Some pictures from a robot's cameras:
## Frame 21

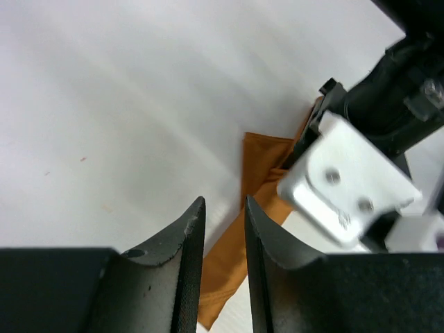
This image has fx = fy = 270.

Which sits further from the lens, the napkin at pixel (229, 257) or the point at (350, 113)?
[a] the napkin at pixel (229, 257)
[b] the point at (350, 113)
[a] the napkin at pixel (229, 257)
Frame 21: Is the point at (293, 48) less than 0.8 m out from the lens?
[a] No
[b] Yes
[b] Yes
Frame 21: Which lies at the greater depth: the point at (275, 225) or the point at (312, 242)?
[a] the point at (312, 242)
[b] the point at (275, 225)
[a] the point at (312, 242)
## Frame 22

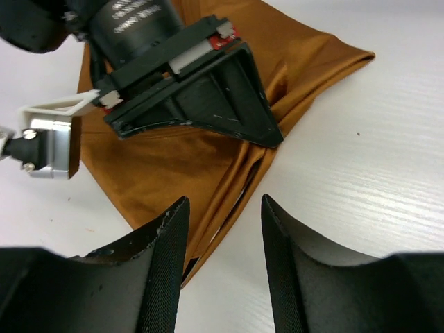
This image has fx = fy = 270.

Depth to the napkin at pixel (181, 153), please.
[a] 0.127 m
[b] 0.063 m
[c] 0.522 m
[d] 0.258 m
[d] 0.258 m
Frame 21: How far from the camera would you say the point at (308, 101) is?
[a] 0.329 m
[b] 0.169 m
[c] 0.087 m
[a] 0.329 m
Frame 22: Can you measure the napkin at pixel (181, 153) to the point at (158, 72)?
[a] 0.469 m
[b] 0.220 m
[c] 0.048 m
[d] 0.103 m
[d] 0.103 m
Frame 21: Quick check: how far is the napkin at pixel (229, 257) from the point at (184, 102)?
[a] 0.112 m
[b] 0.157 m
[b] 0.157 m
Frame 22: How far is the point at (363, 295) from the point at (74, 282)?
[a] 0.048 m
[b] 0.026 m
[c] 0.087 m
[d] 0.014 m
[a] 0.048 m
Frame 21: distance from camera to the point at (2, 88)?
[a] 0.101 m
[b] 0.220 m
[b] 0.220 m
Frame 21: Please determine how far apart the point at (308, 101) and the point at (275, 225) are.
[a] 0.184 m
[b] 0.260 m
[b] 0.260 m
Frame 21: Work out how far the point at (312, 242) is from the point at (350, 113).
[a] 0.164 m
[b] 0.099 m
[a] 0.164 m
